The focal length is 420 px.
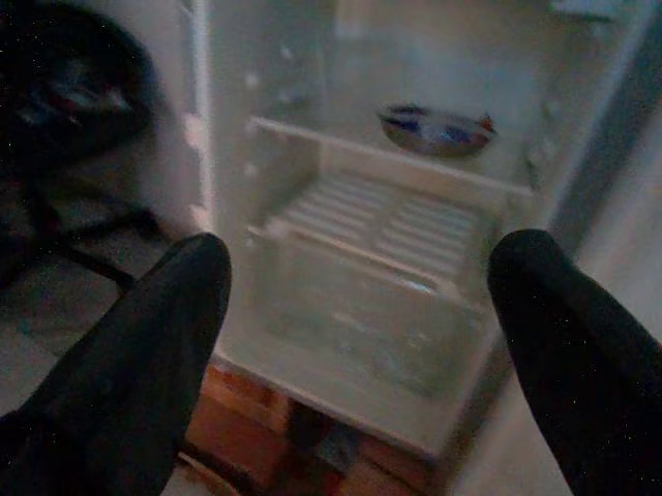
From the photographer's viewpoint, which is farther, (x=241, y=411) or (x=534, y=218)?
(x=241, y=411)

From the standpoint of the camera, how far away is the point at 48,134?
82.8 cm

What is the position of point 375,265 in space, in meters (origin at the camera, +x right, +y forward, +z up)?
(0.062, 0.542, -0.031)

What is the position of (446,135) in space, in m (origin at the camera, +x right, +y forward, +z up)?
(0.125, 0.438, 0.111)

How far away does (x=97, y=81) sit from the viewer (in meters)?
0.914

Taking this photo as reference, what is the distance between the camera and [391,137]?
0.460 meters

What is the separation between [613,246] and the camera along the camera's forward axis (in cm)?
28.9

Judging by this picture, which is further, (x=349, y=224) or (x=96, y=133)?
(x=96, y=133)

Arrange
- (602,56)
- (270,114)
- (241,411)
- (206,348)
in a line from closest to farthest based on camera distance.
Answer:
(206,348) → (602,56) → (270,114) → (241,411)

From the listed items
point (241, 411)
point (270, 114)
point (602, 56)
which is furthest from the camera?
point (241, 411)

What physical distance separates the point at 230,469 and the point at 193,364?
75.0 centimetres

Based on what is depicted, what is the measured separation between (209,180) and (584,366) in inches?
18.44

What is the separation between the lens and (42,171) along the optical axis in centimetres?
82.5

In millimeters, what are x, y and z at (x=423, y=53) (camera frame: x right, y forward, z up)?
(132, 572, 260)

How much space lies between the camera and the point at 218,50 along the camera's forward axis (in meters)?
0.434

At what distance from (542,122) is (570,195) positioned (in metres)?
0.209

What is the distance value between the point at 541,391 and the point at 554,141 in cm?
44.3

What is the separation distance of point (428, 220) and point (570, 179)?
26.7cm

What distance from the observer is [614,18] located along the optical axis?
332 millimetres

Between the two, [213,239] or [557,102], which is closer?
[213,239]

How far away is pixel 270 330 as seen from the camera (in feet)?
2.328

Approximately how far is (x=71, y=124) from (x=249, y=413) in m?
0.684

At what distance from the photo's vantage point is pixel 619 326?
6.5 cm
